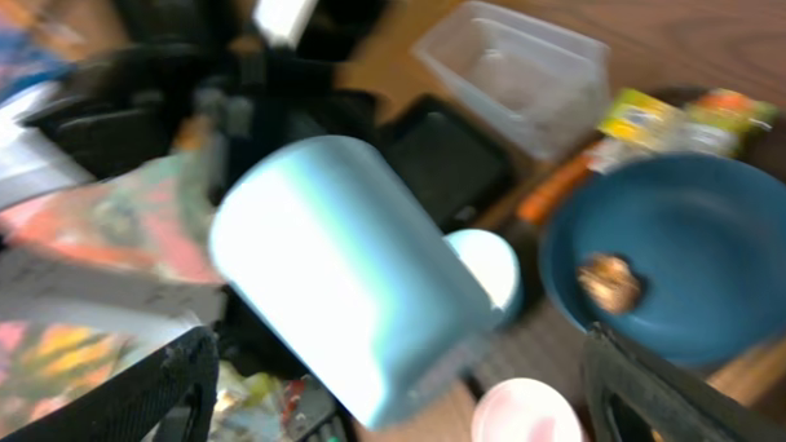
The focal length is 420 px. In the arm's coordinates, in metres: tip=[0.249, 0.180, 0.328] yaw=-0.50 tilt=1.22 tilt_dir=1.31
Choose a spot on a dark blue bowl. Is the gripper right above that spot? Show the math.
Dark blue bowl: at (710, 228)
Going straight down, the gripper lands: below the picture
Offset right in the picture ≈ 0.125 m
Offset up in the picture ≈ 0.206 m
Picture right, in the arm's axes = (cos(yaw), sin(yaw)) = (cos(-0.50), sin(-0.50)) = (0.878, -0.479)
Picture up, in the arm's axes = (-sin(yaw), cos(yaw)) = (0.479, 0.878)
Move = offset right * picture right + offset up * picture up = 0.125 * (0.878, -0.479) + 0.206 * (0.479, 0.878) = (0.208, 0.121) m
Target = tip + move = (0.249, 0.180) + (0.208, 0.121) = (0.457, 0.301) m
Distance to move = sqrt(0.208^2 + 0.121^2) = 0.241 m
Lined up (within 0.02 m)? 0.241 >= 0.02, so no
